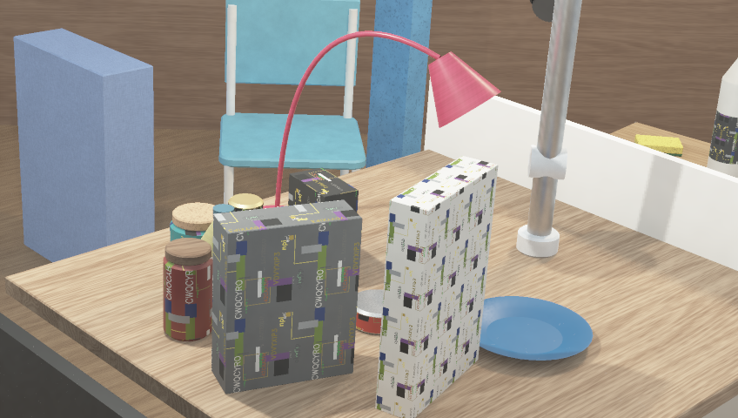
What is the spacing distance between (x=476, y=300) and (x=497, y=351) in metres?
0.100

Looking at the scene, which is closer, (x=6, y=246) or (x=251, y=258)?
(x=251, y=258)

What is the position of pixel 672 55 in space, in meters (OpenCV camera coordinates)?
(1.276, -0.646, 5.394)

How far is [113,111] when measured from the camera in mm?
3696

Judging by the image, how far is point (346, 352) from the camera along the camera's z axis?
1.721 metres

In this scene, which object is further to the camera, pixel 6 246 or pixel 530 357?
pixel 6 246

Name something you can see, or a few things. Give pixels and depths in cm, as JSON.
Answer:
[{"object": "box", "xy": [285, 294], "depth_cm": 164.8}]

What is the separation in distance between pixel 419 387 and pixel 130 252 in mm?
629

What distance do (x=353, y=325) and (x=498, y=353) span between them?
0.708ft

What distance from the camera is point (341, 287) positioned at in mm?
1678

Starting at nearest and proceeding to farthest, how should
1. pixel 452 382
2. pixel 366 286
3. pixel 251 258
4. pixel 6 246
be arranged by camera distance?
pixel 251 258
pixel 452 382
pixel 366 286
pixel 6 246

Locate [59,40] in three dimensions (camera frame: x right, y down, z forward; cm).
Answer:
(-94.7, -51.5, 392.3)

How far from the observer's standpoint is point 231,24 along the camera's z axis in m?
4.015

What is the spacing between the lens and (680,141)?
128.59 inches

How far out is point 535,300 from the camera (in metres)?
1.939

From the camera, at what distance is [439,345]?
1657 mm

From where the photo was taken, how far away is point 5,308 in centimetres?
381.1

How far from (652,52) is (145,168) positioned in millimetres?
2469
